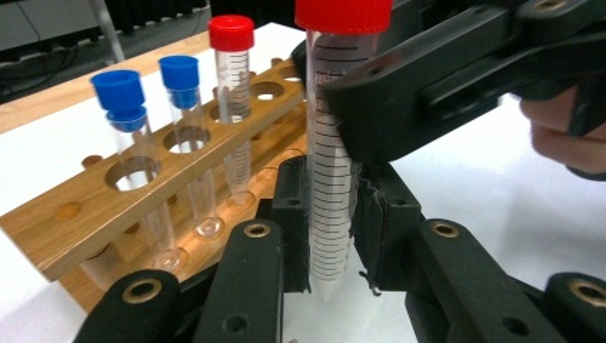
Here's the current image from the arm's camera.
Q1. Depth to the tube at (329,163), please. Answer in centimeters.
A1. 7.8cm.

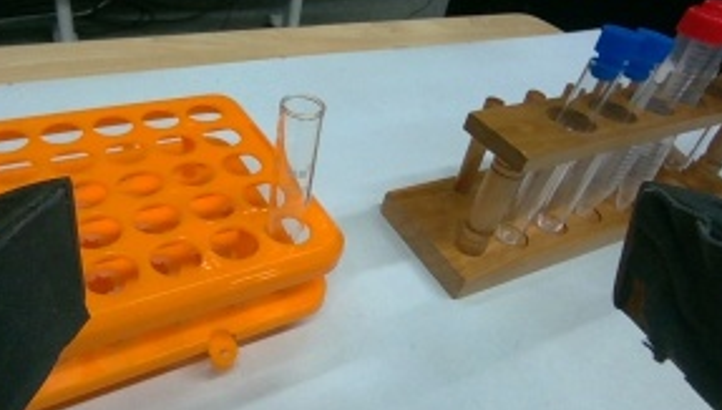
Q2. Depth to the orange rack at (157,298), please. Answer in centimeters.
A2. 17.5cm.

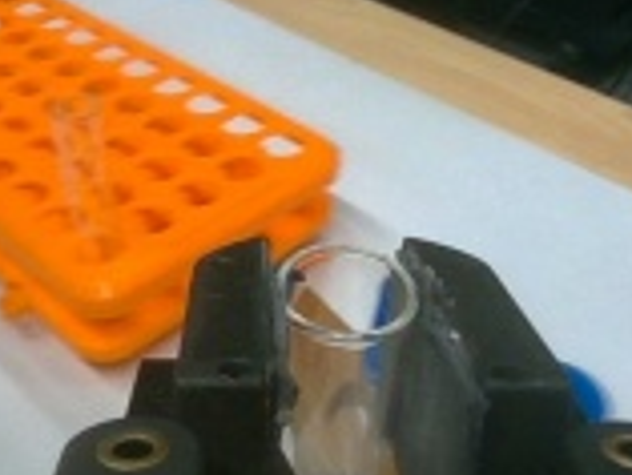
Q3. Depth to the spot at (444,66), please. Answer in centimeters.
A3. 52.8cm.

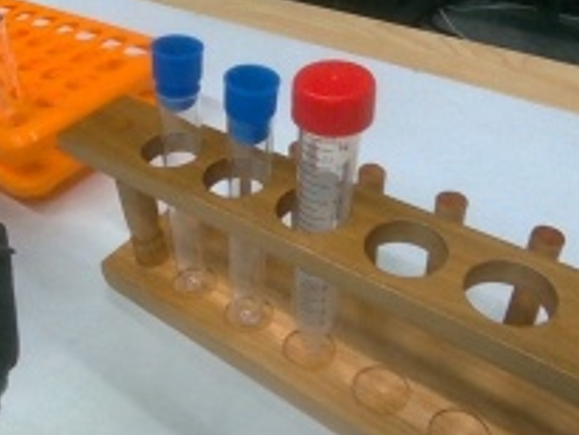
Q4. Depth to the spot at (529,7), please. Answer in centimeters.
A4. 192.3cm.

